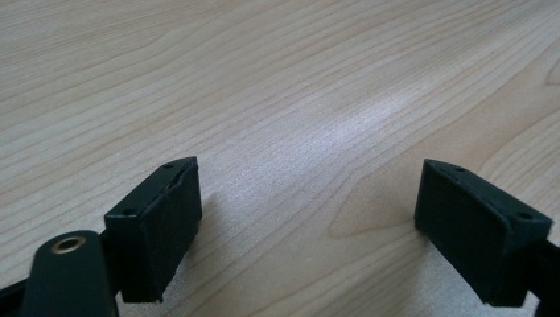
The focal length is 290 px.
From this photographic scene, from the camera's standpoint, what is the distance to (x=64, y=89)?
0.133m

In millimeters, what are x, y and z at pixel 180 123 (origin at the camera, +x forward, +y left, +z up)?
(124, 43, 15)

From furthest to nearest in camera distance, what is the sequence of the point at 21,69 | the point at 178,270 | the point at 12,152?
the point at 21,69, the point at 12,152, the point at 178,270

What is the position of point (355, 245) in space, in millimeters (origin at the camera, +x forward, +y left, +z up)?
(101, -27, -30)

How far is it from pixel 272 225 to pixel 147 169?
0.055 metres

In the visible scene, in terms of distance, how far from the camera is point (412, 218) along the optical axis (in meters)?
0.106

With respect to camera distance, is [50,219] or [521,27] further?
[521,27]

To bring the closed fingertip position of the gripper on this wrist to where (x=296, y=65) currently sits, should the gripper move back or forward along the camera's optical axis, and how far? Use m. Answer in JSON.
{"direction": "forward", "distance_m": 0.027}

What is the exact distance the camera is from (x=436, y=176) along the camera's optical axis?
81 millimetres

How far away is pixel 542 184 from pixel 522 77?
0.058 m

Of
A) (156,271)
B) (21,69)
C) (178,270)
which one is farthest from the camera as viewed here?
(21,69)

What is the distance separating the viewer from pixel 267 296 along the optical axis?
9.3 cm

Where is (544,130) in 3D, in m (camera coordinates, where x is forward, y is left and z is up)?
(0.124, -0.115, 0.013)

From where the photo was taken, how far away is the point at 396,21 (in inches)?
6.15

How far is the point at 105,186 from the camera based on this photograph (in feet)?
0.362

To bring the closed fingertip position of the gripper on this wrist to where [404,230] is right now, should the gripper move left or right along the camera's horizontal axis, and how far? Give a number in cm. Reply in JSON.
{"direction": "right", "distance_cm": 3.6}

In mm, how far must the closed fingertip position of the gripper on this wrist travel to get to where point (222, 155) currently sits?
34

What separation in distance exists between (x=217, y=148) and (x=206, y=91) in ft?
0.102

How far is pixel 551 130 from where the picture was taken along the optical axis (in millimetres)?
124

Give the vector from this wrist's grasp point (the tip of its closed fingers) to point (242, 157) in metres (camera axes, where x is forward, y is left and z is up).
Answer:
(0.003, 0.025, 0.008)

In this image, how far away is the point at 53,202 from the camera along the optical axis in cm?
10.7

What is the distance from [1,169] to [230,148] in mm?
91

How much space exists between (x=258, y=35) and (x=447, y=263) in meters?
0.133

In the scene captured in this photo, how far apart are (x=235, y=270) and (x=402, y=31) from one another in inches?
5.68

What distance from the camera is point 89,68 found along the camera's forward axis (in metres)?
0.140

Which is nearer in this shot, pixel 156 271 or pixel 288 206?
pixel 156 271

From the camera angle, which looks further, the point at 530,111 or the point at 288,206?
the point at 530,111
